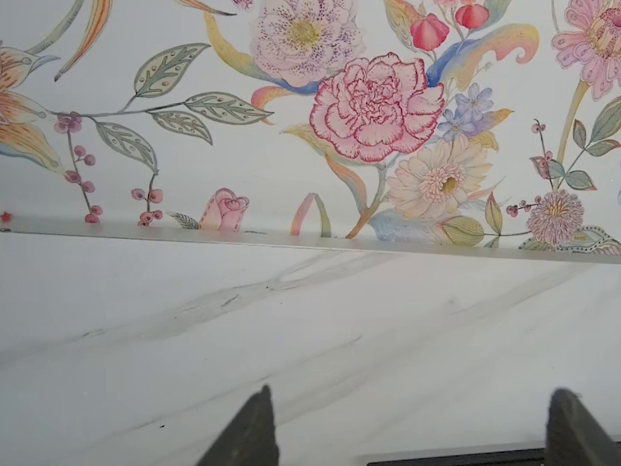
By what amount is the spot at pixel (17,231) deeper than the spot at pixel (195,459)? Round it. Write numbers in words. Twenty-one centimetres.
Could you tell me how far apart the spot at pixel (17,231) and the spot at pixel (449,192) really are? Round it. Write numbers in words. Fifty centimetres.
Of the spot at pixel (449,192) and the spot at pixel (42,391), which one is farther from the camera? The spot at pixel (449,192).
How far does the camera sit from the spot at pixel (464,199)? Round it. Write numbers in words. Sixty-one centimetres.
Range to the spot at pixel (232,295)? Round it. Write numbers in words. Fifty-two centimetres.
